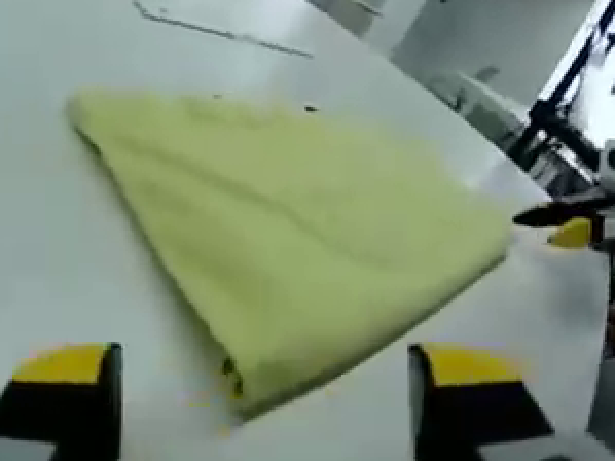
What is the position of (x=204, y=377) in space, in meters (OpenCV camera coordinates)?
(-0.039, 0.059, 0.161)

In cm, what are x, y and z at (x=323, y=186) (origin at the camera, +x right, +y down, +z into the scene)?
(1.2, -3.3, 32.0)

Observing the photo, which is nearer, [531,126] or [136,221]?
[136,221]

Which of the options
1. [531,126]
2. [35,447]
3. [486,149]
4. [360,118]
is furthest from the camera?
[531,126]

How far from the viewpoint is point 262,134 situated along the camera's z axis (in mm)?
328

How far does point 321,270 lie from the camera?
242 mm

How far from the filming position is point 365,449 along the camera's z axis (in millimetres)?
171

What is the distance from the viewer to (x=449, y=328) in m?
0.273

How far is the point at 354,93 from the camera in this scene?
0.592 m

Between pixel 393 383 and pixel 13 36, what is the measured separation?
35.3cm

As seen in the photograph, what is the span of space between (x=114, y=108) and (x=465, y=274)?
0.287 m

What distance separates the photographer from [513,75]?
14.621 ft

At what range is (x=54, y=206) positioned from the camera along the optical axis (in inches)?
6.93

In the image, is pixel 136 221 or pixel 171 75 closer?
pixel 136 221

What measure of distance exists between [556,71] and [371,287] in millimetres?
5117

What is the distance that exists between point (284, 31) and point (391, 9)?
408.7 centimetres

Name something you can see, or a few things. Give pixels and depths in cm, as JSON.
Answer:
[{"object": "folded yellow garment", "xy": [295, 229], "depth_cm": 26.2}]

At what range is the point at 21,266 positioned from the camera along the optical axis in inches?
5.73
